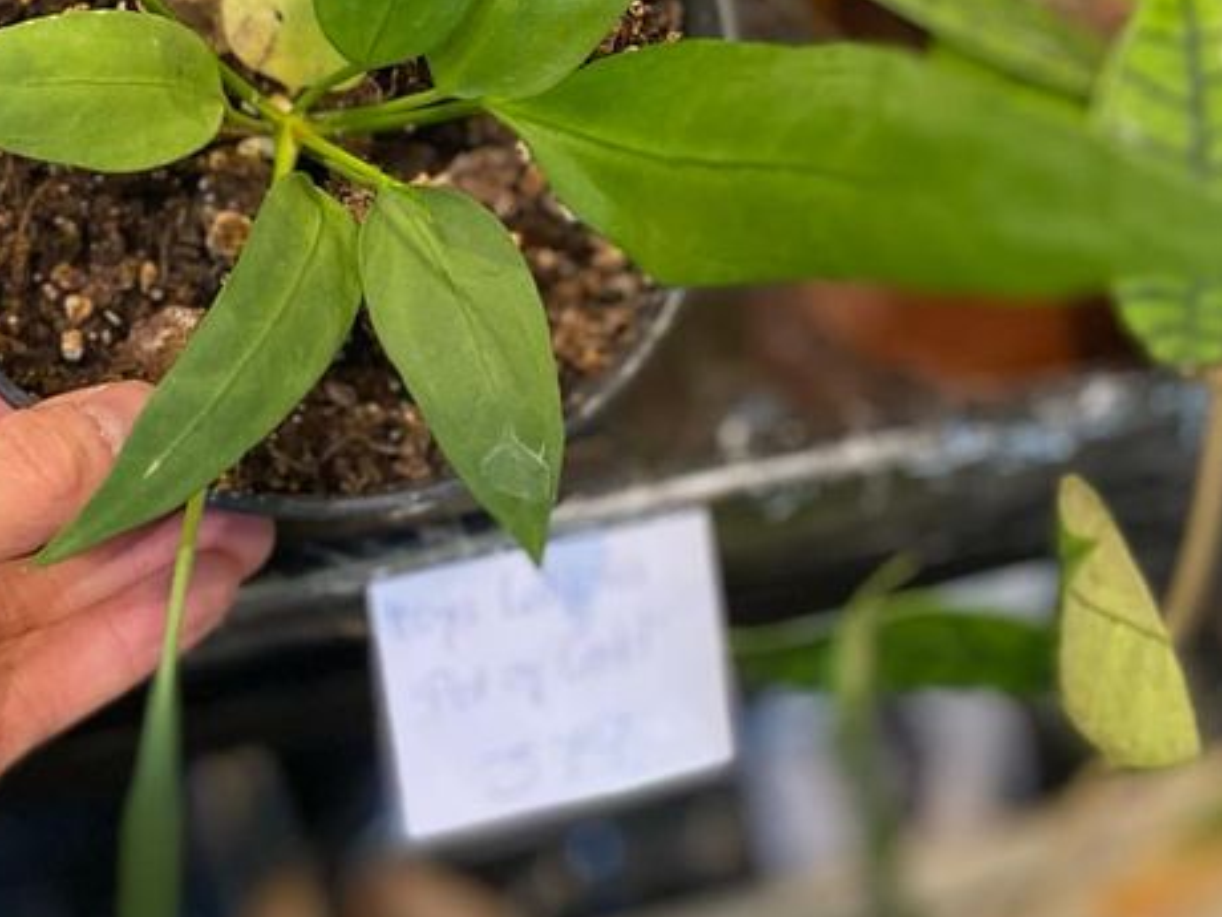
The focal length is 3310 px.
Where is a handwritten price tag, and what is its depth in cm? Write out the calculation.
Location: (553, 676)
Endpoints: (391, 737), (721, 612)
Apparent size = √((721 - 391)² + (737 - 612)²) = 353 px
Physical size ≈ 5.4 cm
Depth = focal length × physical size / apparent size = 3310 × 5.4 / 353 = 50.6 cm
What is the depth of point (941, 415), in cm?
55.3
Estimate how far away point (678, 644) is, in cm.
51.3
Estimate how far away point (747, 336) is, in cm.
57.1
